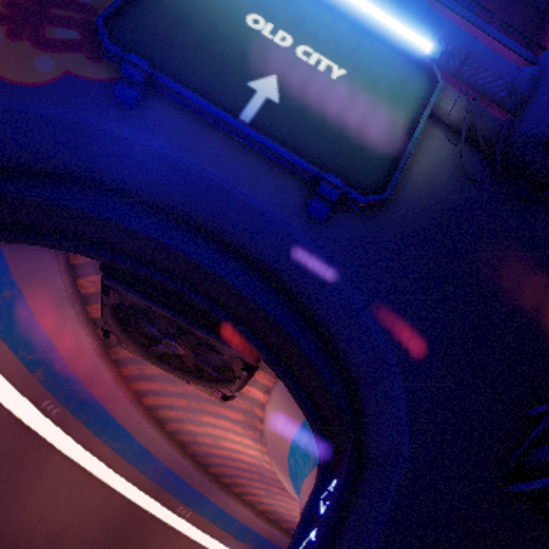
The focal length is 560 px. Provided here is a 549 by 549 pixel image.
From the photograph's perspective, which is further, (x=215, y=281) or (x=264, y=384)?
(x=264, y=384)

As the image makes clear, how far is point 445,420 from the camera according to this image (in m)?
12.0

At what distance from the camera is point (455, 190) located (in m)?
15.3

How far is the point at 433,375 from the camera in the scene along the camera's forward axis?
40.9 ft

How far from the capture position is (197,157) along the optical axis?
44.1ft

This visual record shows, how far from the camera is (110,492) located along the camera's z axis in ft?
111

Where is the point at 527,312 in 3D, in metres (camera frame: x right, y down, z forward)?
(6.58, 1.05, 14.05)

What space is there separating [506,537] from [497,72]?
16156 mm

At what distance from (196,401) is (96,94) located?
17530mm

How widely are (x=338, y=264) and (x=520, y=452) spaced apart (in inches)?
231

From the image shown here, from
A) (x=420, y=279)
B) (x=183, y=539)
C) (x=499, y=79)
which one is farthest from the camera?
(x=183, y=539)

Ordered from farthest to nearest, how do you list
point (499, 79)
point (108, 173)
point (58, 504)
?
point (58, 504), point (499, 79), point (108, 173)

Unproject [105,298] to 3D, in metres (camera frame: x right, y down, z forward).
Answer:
(-5.50, 0.93, 18.75)

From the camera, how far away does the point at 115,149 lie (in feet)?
45.5

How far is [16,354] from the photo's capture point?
2344 centimetres

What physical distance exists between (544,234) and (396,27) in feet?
22.9

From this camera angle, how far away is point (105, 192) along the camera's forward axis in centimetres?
1533

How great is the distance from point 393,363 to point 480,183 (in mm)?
6344

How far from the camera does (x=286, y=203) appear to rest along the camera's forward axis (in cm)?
1354

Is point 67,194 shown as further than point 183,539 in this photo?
No

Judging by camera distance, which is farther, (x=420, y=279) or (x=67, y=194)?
(x=67, y=194)

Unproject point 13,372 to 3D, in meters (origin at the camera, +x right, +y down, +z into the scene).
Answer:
(-11.00, 4.29, 24.03)

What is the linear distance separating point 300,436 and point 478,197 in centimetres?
997
